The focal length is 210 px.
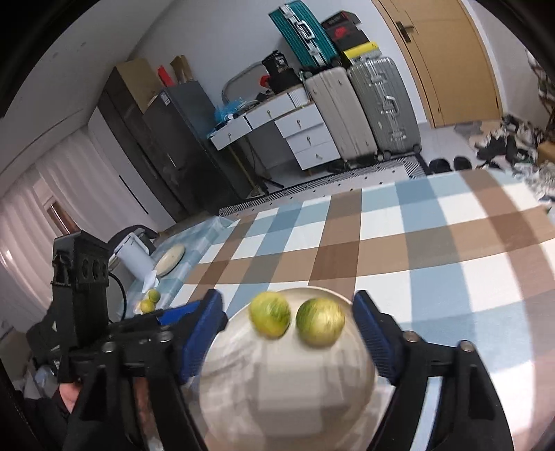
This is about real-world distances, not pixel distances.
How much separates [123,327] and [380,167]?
157.7 cm

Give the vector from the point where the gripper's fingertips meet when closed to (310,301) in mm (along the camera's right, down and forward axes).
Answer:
(21, 22, 68)

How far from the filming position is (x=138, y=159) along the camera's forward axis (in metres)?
2.15

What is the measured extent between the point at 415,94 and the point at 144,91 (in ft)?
9.38

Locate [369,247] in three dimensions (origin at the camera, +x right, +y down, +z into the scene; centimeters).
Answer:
(11.2, 1.0, 27.3)

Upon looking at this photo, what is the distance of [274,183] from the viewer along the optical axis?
2.05m

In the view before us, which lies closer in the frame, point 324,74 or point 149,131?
point 324,74

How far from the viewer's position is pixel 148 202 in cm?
269.9

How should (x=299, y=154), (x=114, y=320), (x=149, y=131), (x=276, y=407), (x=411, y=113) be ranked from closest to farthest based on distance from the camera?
(x=276, y=407) < (x=114, y=320) < (x=411, y=113) < (x=299, y=154) < (x=149, y=131)

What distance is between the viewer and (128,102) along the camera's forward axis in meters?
1.56

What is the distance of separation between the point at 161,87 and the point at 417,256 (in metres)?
2.96

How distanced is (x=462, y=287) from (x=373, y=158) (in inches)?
59.66

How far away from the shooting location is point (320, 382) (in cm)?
16.9

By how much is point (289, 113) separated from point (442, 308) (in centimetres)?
161.8

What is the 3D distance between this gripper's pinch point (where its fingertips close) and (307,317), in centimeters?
6.6

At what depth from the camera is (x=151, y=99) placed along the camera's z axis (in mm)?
1675

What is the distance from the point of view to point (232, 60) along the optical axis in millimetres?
1499

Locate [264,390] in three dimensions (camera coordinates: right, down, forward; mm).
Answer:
(-24, 160, 185)

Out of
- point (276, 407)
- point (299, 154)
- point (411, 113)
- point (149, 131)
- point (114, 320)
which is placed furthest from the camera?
point (149, 131)

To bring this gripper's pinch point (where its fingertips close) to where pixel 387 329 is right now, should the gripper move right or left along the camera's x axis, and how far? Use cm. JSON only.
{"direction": "right", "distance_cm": 4.3}

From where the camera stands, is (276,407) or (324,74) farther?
(324,74)

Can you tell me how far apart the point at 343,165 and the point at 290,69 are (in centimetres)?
88.2

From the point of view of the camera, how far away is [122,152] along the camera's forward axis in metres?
2.13

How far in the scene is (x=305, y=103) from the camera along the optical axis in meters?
1.34

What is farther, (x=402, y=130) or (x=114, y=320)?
(x=402, y=130)

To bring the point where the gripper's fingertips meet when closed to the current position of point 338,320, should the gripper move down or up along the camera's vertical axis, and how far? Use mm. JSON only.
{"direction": "down", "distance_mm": 38}

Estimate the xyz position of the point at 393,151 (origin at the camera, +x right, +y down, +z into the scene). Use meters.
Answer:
(0.783, -0.655, 1.325)
